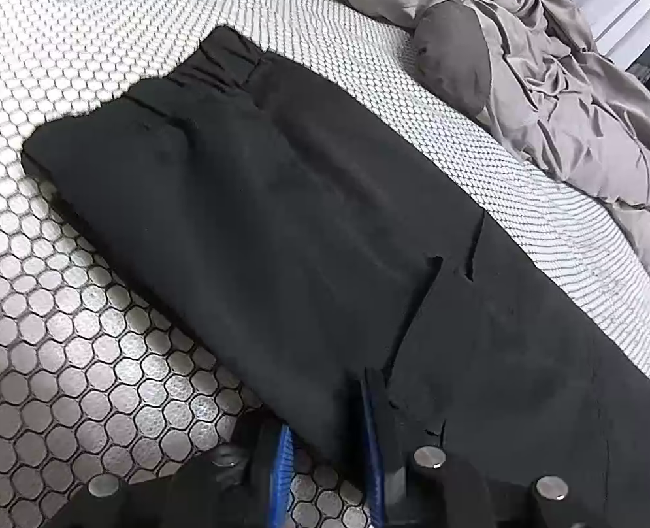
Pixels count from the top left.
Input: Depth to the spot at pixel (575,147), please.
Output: around 55.1 centimetres
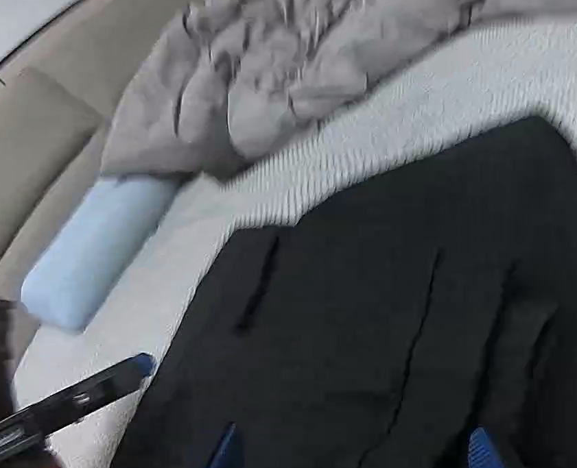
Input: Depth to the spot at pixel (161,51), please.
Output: around 92.0 centimetres
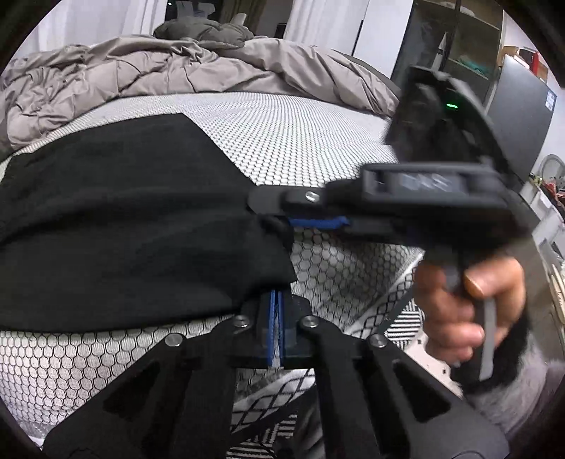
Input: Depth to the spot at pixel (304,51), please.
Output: around 59.0 centimetres
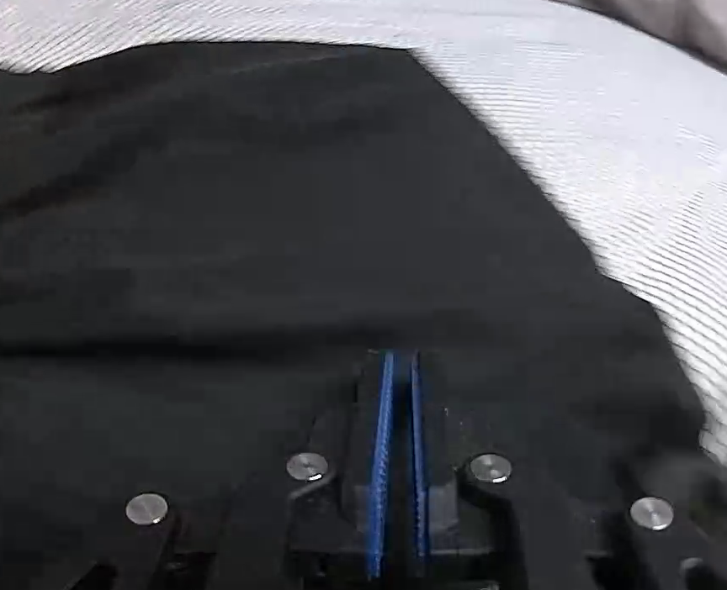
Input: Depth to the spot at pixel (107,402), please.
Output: around 13.8 centimetres
